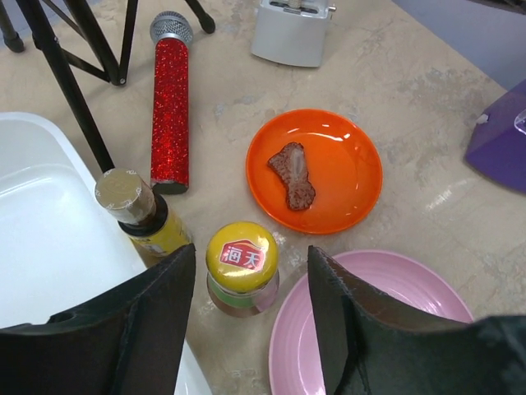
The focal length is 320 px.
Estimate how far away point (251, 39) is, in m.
0.436
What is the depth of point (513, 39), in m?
0.403
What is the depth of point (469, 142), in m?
0.391
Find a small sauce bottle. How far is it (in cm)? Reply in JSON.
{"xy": [143, 214], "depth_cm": 20.6}
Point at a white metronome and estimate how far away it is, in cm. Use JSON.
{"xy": [291, 26], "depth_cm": 37.1}
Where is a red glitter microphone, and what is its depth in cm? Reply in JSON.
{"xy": [170, 30], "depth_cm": 37.3}
